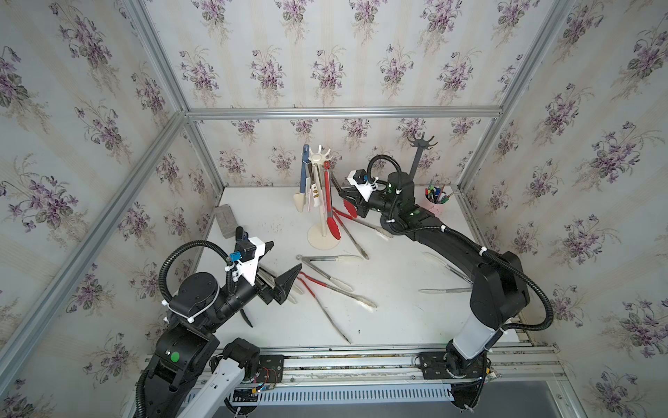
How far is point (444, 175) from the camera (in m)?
1.251
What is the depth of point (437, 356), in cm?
76.5
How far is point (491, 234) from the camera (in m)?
1.081
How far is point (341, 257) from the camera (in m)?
0.965
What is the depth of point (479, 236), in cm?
108.9
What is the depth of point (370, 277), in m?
0.938
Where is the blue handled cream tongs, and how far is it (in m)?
(298, 200), 0.867 m
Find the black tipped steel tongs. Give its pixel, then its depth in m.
(243, 312), 0.826 m
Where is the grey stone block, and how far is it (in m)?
(228, 224), 1.051 m
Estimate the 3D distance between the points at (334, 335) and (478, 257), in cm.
51.6
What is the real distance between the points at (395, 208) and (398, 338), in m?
0.437
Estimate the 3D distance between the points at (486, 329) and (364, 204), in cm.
39.7
